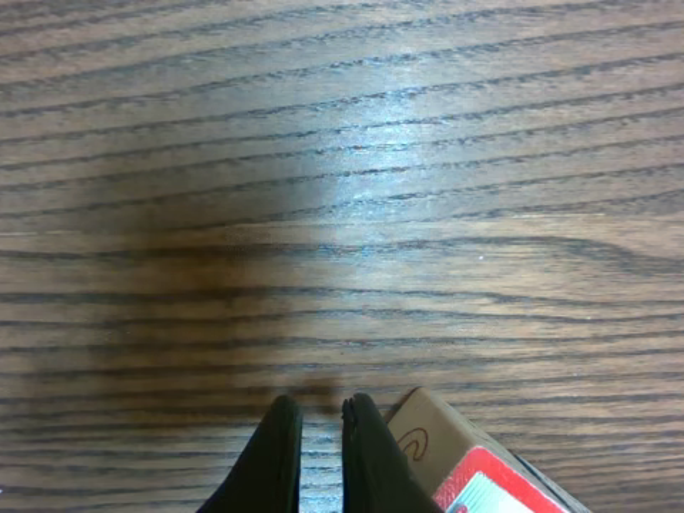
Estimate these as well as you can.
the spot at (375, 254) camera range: 11.0 cm.
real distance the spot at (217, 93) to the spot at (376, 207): 4.4 cm.
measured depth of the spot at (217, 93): 10.2 cm.
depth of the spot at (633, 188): 12.0 cm.
